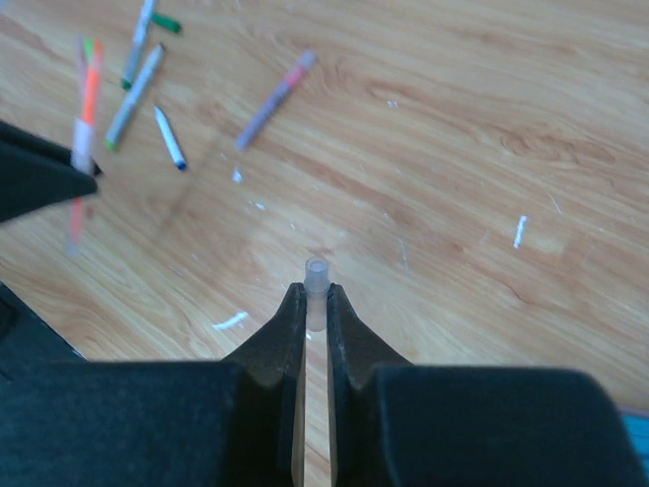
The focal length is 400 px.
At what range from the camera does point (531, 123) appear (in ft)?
1.054

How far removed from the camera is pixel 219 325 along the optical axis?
1.144ft

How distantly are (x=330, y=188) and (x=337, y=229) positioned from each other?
1.55 inches

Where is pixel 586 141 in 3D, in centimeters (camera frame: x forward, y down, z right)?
(30.7, -7.8, 20.9)

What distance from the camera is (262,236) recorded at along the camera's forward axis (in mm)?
359

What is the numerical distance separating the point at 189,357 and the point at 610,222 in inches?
14.06

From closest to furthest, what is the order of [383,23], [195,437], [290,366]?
[195,437]
[290,366]
[383,23]

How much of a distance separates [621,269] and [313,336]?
0.234 metres

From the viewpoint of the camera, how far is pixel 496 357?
0.288 m

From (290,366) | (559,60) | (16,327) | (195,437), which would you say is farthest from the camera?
(16,327)

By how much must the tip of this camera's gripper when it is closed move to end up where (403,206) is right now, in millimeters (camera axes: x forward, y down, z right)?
(183, -49, 75)

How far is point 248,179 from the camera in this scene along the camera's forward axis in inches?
14.82

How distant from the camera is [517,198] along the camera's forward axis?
0.311 m

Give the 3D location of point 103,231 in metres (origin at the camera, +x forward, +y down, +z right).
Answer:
(0.405, -0.009, -0.225)

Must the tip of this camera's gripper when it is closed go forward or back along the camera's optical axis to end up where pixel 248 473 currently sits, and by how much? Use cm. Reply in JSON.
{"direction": "back", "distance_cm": 10.2}

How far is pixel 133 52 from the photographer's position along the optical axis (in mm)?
447

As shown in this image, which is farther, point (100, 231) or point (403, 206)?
point (100, 231)

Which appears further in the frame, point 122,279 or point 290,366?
point 122,279

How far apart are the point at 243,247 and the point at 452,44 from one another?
26.5 cm

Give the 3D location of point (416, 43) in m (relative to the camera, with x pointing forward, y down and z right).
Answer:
(0.366, -0.185, 0.088)

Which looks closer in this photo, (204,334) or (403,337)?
(403,337)

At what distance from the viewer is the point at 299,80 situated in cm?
38.7

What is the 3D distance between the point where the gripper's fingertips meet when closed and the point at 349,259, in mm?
187

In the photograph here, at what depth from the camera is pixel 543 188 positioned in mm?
308

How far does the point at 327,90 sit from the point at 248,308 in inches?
8.55

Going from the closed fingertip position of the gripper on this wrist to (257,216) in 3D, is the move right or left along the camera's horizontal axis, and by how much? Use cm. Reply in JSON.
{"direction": "left", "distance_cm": 5.3}

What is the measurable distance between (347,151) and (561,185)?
176 mm
